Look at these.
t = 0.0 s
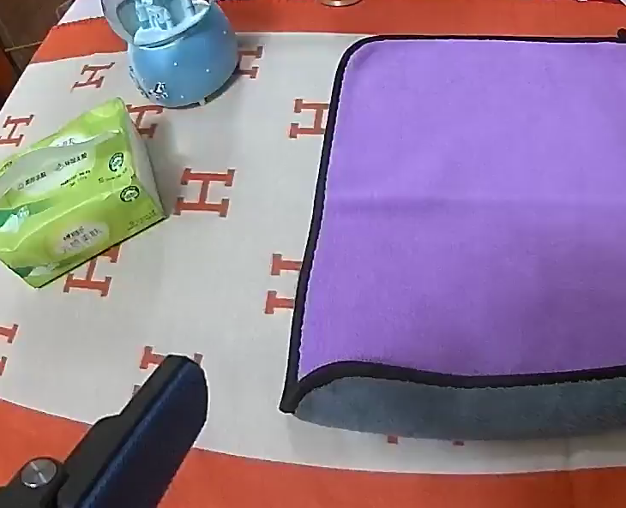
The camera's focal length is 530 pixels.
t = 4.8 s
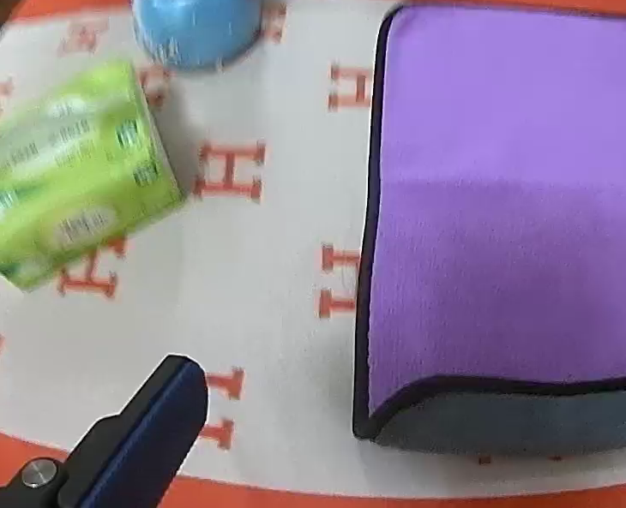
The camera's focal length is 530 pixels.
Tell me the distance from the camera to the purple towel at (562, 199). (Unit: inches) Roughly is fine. 12 inches
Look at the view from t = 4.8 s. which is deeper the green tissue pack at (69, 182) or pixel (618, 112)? pixel (618, 112)
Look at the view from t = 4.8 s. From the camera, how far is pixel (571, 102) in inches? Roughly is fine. 13 inches
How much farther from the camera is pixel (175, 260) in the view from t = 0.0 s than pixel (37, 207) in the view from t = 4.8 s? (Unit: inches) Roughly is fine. 4 inches
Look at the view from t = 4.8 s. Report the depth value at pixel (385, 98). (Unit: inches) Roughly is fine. 14 inches
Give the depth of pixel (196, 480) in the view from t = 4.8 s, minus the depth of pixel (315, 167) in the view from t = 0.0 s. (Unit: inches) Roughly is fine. -6 inches
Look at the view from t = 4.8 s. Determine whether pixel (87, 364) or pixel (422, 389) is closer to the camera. pixel (422, 389)
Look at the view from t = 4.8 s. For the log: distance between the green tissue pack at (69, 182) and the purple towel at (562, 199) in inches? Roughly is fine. 12 inches
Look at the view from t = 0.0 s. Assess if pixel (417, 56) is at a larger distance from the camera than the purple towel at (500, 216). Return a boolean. true
